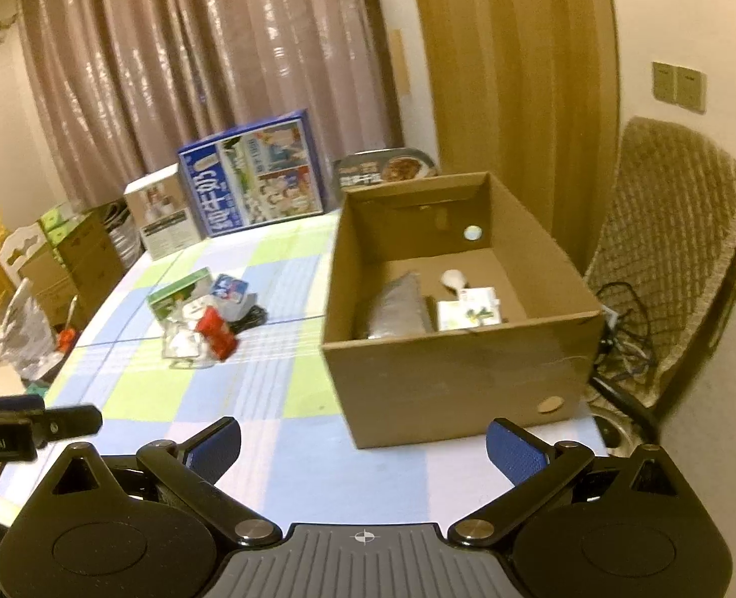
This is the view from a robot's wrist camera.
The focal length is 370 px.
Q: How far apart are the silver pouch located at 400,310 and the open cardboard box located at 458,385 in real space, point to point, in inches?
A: 5.4 in
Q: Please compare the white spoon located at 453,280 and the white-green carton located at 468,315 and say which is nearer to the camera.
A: the white-green carton
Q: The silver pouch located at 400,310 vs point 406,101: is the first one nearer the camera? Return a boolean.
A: true
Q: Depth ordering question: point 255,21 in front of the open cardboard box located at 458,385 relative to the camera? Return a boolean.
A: false
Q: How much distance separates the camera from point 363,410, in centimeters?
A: 29.7 cm
